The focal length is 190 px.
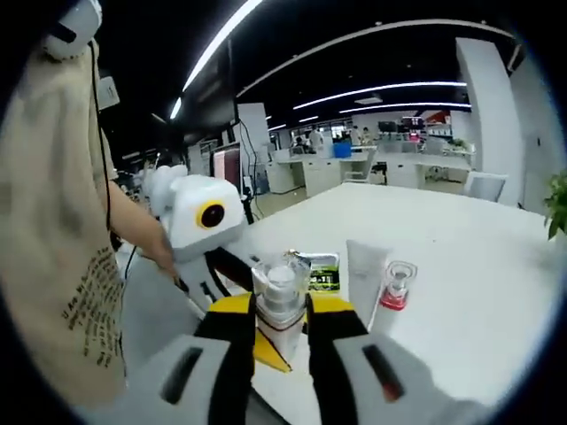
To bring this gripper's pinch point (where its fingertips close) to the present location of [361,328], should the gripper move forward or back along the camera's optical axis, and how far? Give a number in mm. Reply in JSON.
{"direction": "back", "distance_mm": 67}

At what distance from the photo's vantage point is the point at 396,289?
177 millimetres

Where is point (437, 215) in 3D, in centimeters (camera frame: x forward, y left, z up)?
(56.5, -63.3, -1.8)

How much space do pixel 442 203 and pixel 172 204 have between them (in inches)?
40.03

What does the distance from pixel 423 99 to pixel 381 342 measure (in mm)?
6115

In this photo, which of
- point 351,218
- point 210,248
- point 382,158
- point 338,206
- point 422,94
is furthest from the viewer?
point 422,94

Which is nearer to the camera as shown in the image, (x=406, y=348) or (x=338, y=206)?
(x=406, y=348)

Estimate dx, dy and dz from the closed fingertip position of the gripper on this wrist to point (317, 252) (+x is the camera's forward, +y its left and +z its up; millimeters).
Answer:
(409, -94, -68)

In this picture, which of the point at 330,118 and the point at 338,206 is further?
the point at 330,118

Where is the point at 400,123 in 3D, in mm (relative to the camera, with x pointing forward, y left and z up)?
(3791, -3111, 2318)

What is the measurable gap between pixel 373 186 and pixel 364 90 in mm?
4189

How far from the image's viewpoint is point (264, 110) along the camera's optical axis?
4669mm

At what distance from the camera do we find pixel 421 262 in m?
0.375

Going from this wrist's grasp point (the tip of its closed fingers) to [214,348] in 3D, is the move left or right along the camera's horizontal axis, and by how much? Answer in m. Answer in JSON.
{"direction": "left", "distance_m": 0.036}

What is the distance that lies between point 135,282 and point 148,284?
0.040 metres

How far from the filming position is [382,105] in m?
4.317

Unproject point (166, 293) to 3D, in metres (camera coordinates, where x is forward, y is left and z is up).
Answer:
(0.341, 0.269, -0.192)

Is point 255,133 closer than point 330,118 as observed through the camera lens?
Yes

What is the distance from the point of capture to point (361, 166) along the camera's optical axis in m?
2.699

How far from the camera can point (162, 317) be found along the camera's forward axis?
0.898 ft

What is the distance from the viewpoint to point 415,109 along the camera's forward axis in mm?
3746

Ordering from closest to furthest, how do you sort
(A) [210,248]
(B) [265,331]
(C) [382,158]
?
(B) [265,331] < (A) [210,248] < (C) [382,158]

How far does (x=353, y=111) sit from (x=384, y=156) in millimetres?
3426

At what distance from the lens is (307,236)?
25.41 inches

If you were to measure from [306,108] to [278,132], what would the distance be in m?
1.183

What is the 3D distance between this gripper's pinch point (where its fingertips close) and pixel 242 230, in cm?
8.6

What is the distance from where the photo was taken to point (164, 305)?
306 millimetres
